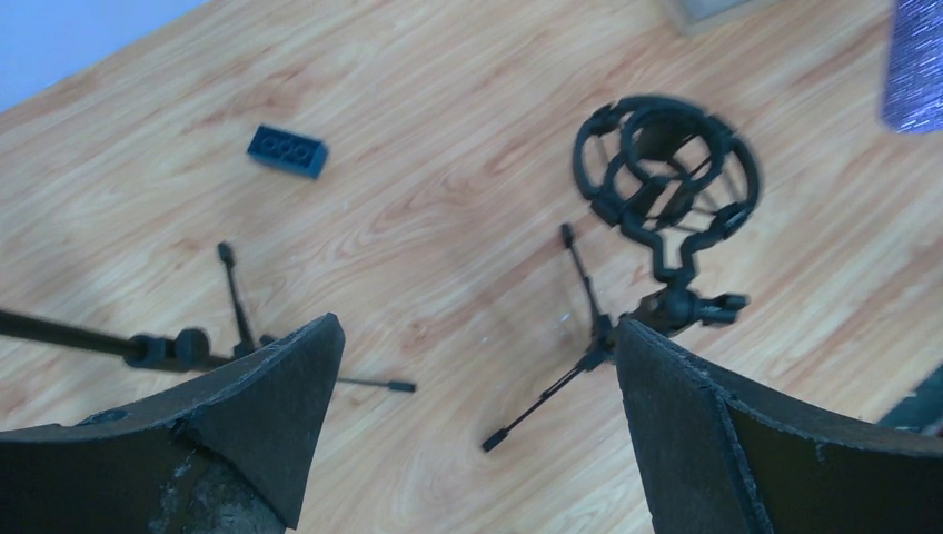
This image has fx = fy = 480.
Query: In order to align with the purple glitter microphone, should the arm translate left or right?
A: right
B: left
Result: A
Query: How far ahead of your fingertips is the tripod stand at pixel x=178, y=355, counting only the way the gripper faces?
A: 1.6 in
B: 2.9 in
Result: A
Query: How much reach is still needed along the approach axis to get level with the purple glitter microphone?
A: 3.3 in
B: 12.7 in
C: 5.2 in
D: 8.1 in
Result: C
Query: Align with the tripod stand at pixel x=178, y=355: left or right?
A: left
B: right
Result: A
